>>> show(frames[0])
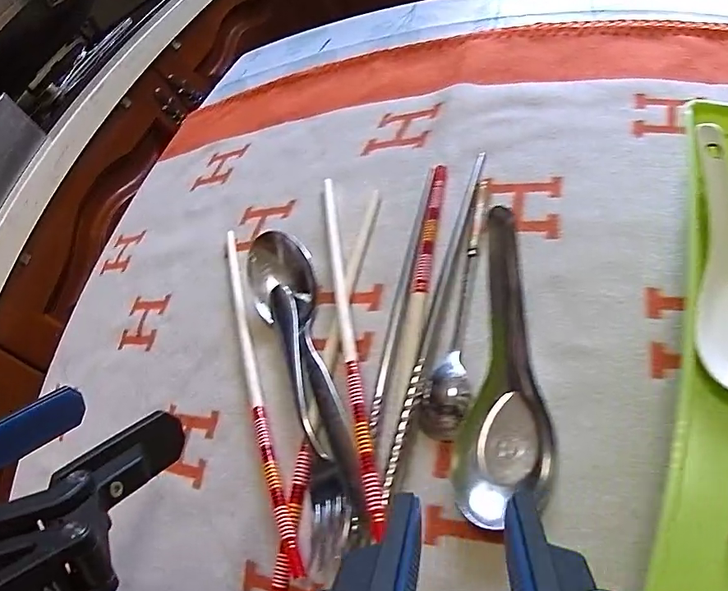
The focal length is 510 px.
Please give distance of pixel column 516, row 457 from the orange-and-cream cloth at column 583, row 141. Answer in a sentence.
The orange-and-cream cloth at column 583, row 141 lies at a distance from pixel column 516, row 457 of about 7 inches.
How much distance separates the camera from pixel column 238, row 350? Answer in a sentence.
Pixel column 238, row 350 lies at roughly 11 inches from the camera.
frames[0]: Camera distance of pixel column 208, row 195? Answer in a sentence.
By my estimate, pixel column 208, row 195 is 16 inches from the camera.
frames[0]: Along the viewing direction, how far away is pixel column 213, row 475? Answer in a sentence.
The camera sees pixel column 213, row 475 at a depth of 10 inches.
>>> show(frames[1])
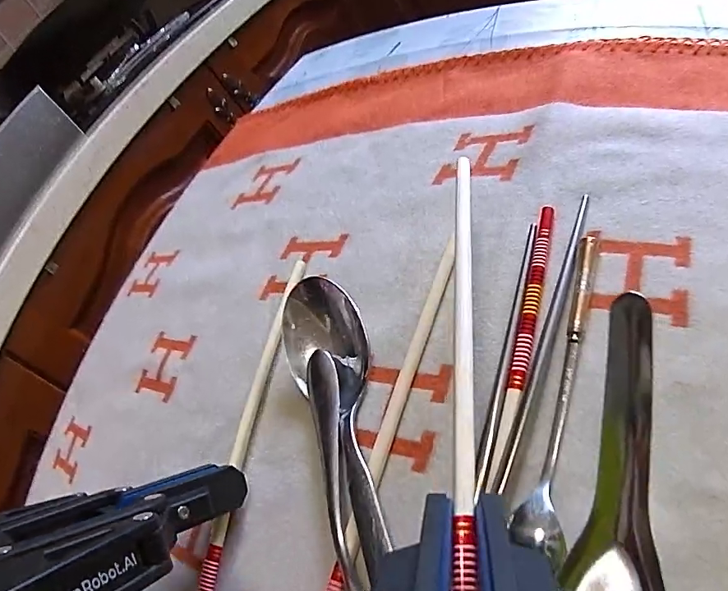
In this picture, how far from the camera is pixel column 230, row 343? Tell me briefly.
Pixel column 230, row 343 is at a depth of 11 inches.
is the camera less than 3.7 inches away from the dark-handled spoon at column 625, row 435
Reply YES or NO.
NO.
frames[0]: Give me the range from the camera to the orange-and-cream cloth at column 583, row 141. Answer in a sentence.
The orange-and-cream cloth at column 583, row 141 is at a depth of 10 inches.
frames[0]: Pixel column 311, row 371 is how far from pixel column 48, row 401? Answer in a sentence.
The Euclidean distance from pixel column 48, row 401 to pixel column 311, row 371 measures 5 inches.
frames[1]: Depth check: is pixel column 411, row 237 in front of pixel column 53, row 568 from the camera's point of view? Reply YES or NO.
NO.
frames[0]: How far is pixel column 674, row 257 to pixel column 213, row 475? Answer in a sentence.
As the crow flies, pixel column 674, row 257 to pixel column 213, row 475 is 10 inches.
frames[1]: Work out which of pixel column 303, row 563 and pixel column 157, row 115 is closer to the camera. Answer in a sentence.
Between pixel column 303, row 563 and pixel column 157, row 115, the one more in the foreground is pixel column 303, row 563.
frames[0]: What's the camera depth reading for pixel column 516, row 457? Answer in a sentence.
The estimated depth of pixel column 516, row 457 from the camera is 7 inches.
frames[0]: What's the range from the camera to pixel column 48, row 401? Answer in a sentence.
Seen from the camera, pixel column 48, row 401 lies at a depth of 7 inches.
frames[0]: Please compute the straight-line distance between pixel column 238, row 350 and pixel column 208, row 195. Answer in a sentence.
The 3D distance between pixel column 238, row 350 and pixel column 208, row 195 comes to 7 inches.
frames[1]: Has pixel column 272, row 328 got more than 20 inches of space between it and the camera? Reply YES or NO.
NO.
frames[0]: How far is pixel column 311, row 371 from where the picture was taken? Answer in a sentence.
Relative to the camera, pixel column 311, row 371 sits at a depth of 10 inches.
